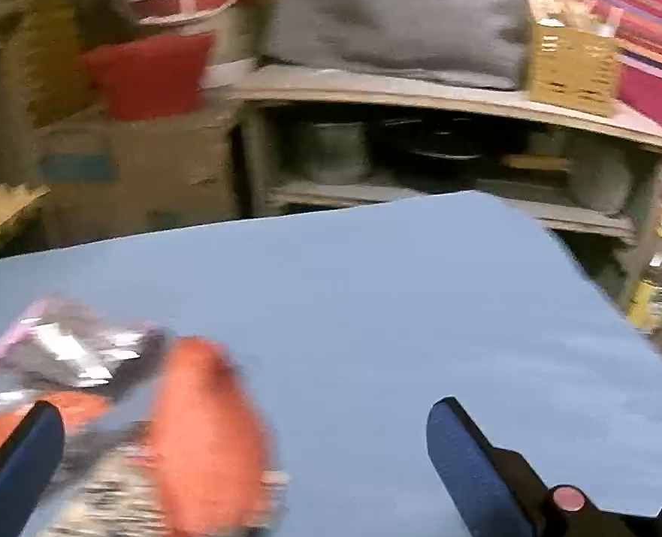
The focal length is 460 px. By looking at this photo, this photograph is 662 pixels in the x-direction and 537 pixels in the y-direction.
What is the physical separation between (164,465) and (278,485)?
58 millimetres

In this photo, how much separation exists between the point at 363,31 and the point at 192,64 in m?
0.30

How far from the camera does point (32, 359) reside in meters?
0.21

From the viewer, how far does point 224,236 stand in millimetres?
406

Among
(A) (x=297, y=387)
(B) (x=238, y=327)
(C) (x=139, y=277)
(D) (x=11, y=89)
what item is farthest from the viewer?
(D) (x=11, y=89)

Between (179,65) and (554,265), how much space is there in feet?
1.94

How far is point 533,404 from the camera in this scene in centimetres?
25.6

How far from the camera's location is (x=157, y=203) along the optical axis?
66.1 centimetres

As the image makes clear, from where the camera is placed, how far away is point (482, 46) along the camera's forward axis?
0.67 meters

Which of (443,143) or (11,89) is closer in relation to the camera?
(11,89)

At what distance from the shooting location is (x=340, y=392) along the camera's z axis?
267 mm

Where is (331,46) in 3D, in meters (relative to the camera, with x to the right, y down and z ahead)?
(0.014, -0.419, 0.809)

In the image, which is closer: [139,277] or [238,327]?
[238,327]

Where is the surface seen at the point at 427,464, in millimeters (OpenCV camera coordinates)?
(54, 102, 226)

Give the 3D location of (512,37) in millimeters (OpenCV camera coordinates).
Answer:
(316, -374, 659)

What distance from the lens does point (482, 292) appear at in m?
0.35

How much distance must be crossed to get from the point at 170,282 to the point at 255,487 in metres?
0.20

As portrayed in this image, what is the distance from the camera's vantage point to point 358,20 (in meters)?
0.73

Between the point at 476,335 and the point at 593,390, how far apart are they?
9.3cm

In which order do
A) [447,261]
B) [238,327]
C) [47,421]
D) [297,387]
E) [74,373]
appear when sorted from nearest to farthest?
1. [47,421]
2. [74,373]
3. [297,387]
4. [238,327]
5. [447,261]

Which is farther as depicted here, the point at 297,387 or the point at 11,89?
the point at 11,89

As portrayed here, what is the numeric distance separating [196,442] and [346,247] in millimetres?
233

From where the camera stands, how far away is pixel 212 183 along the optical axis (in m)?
0.63
